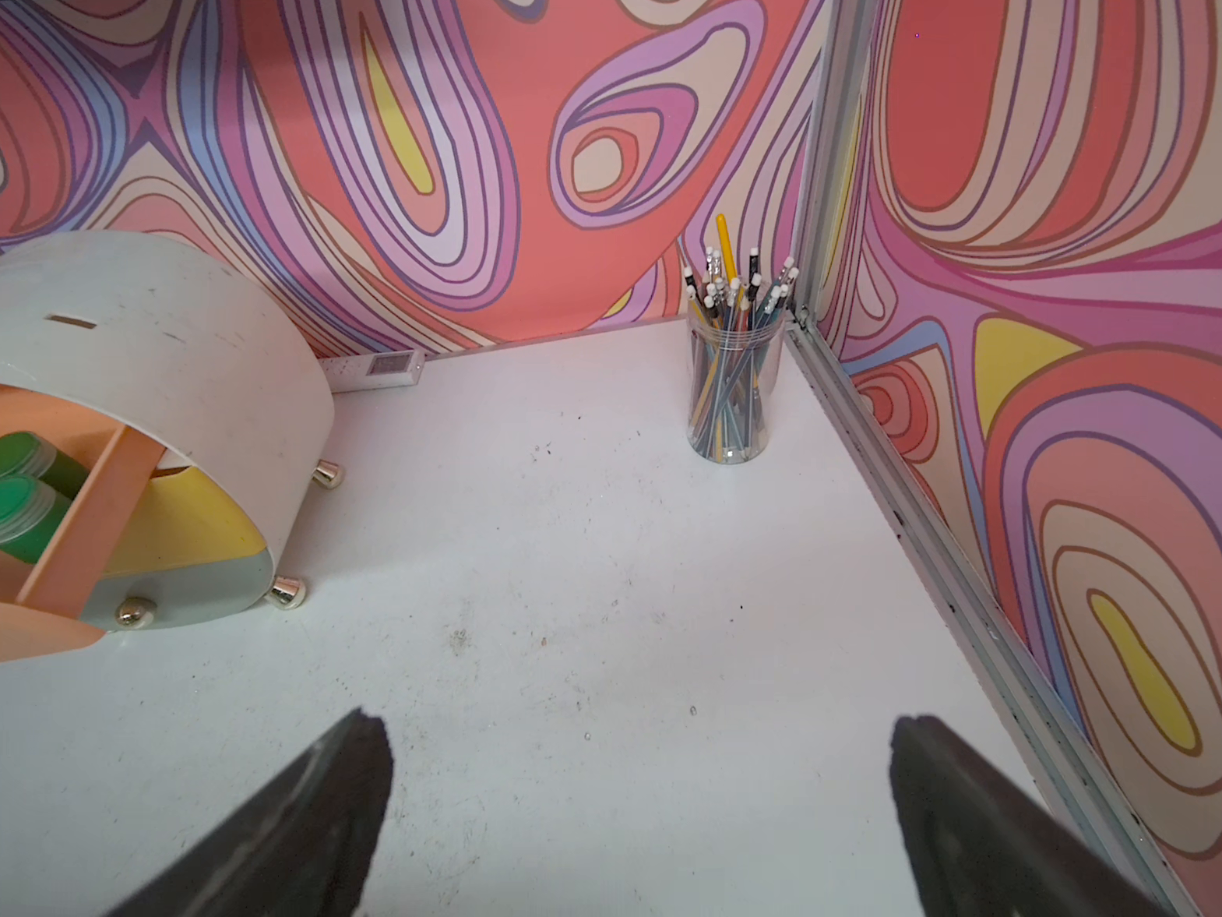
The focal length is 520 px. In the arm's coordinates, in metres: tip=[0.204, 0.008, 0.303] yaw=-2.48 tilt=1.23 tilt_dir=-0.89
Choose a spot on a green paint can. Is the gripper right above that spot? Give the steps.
Green paint can: at (33, 454)
Going straight down, the gripper lands at: (673, 916)
Error right in the image: about -0.354 m
Error up in the image: about 0.169 m
Image right, in the arm's axes = (cos(yaw), sin(yaw)) = (cos(-2.48), sin(-2.48)) = (-0.789, -0.614)
Image up, in the arm's axes = (-sin(yaw), cos(yaw)) = (0.614, -0.789)
Move = error right * image right + error up * image up = -0.354 * (-0.789, -0.614) + 0.169 * (0.614, -0.789) = (0.383, 0.084) m
Target = tip + move = (0.204, 0.008) + (0.383, 0.084) = (0.587, 0.092) m
Length of the move = sqrt(0.383^2 + 0.084^2) = 0.392 m
Lined up (within 0.02 m)? 0.392 >= 0.02, so no
